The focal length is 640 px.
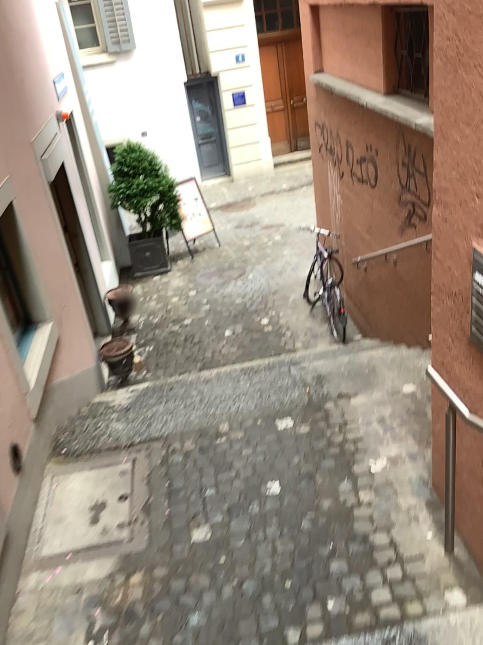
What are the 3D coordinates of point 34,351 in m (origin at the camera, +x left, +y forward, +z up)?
(1.37, 4.23, -0.19)

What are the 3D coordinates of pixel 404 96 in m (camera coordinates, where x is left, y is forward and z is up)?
(-1.20, 4.64, 1.66)

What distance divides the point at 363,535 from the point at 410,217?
263cm

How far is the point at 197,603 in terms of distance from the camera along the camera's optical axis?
2.84 metres

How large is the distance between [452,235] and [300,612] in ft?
5.54

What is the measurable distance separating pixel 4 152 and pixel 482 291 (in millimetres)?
3502

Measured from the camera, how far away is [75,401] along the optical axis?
4770 mm

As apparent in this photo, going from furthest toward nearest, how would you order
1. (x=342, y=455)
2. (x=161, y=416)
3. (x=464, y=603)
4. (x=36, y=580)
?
(x=161, y=416) → (x=342, y=455) → (x=36, y=580) → (x=464, y=603)

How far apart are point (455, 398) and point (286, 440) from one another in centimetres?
158

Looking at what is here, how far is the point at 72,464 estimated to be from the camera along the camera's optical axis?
398cm

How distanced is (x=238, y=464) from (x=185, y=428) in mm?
566

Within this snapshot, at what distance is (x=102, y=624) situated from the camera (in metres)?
2.81

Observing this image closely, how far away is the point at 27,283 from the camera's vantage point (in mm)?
4451

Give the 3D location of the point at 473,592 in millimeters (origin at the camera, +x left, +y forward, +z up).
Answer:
(-968, 2638, -1126)

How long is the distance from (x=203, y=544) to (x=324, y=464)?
0.85 meters

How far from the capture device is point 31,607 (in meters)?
2.97

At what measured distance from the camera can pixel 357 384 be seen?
4375 millimetres

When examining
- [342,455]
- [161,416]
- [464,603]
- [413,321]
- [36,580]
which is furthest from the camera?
[413,321]

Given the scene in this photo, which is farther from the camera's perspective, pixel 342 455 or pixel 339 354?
pixel 339 354

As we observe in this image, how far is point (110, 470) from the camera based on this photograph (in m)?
3.88

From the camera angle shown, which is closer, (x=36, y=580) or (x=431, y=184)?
(x=431, y=184)

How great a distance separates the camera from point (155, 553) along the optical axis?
3.18 metres

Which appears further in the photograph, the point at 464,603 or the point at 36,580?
the point at 36,580
